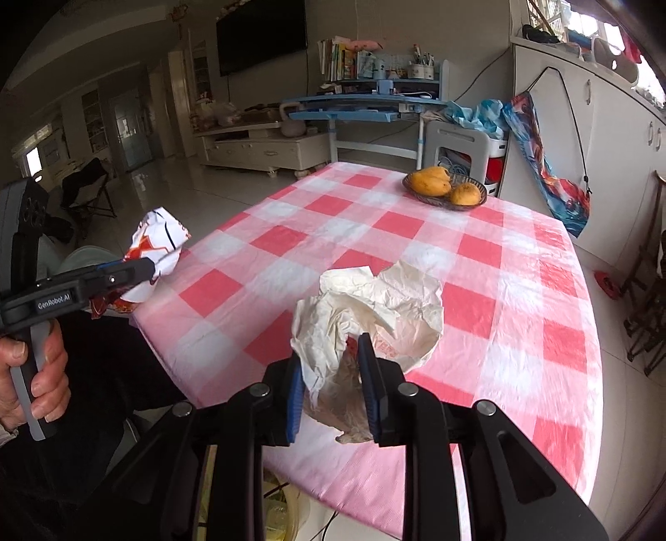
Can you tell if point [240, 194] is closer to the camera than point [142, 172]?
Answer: Yes.
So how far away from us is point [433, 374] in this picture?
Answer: The camera is 0.17 metres from point [433, 374].
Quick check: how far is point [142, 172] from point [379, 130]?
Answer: Just about 3.86 metres.
